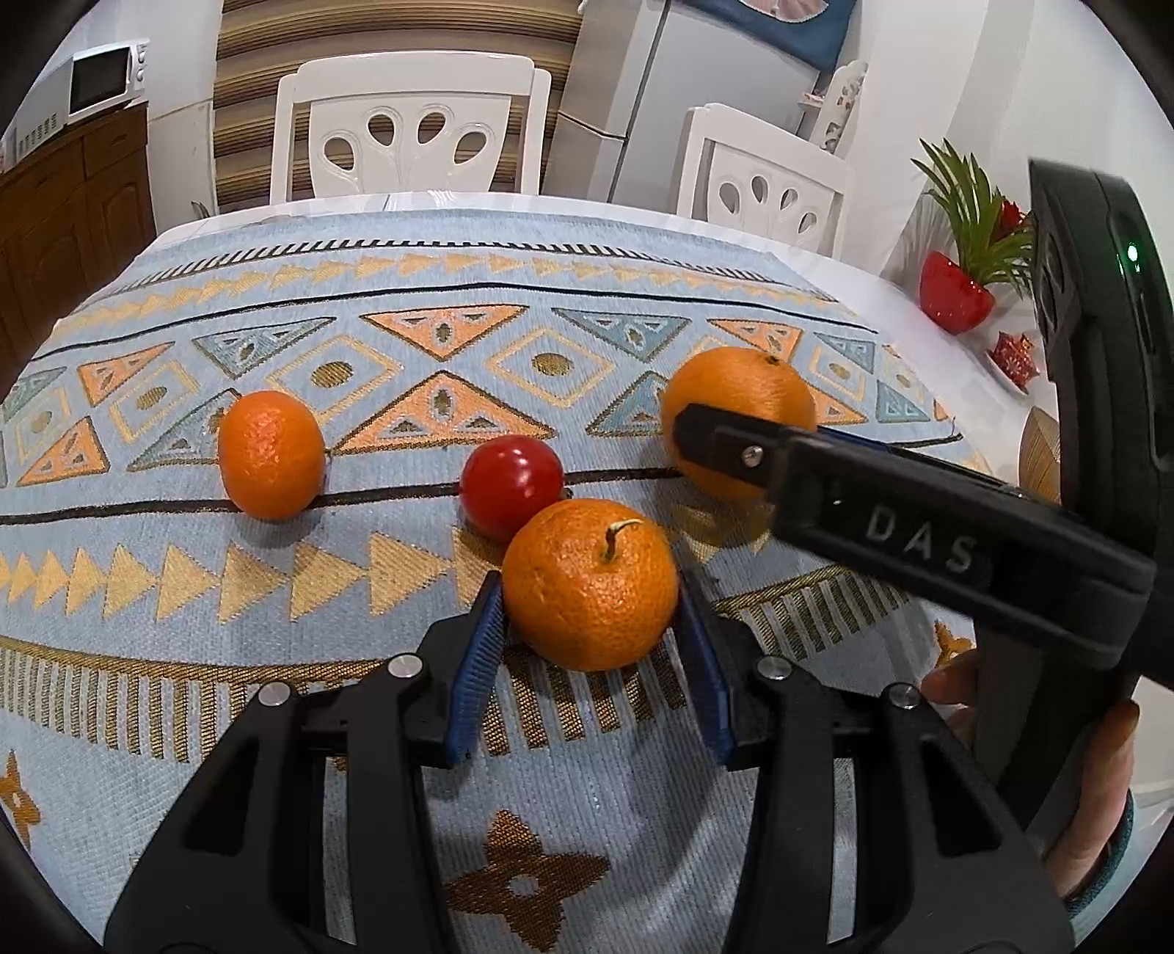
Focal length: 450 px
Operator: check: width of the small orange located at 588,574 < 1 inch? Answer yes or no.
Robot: no
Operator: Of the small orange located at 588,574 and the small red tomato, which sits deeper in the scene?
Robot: the small red tomato
